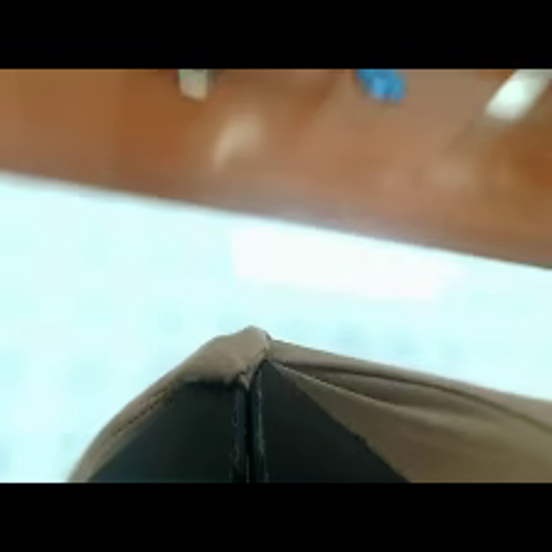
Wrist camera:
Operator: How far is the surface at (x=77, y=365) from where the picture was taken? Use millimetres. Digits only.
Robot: 580
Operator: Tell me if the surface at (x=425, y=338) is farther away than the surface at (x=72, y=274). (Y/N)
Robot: Y.
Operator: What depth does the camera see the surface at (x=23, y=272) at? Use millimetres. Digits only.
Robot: 616
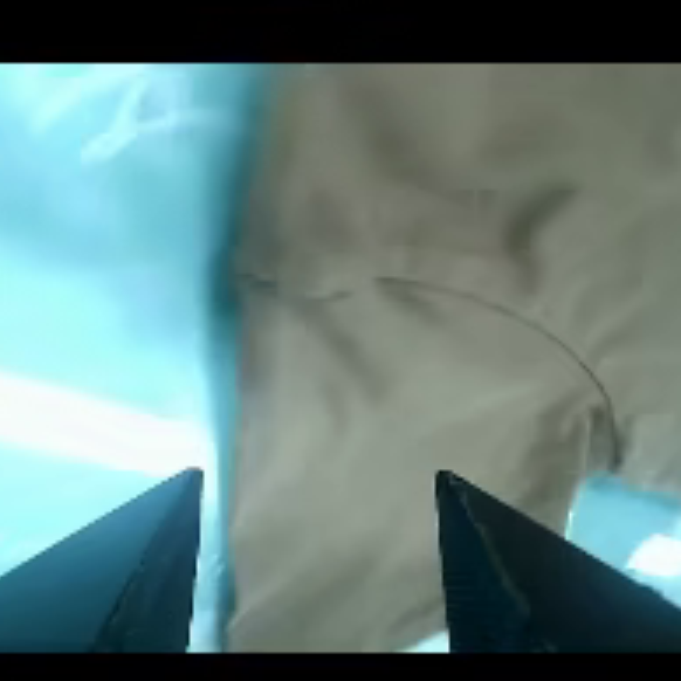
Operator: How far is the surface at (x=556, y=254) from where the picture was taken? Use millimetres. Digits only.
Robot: 266
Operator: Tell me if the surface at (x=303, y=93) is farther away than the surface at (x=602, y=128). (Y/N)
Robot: N.
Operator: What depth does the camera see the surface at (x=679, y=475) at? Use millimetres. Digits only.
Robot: 437
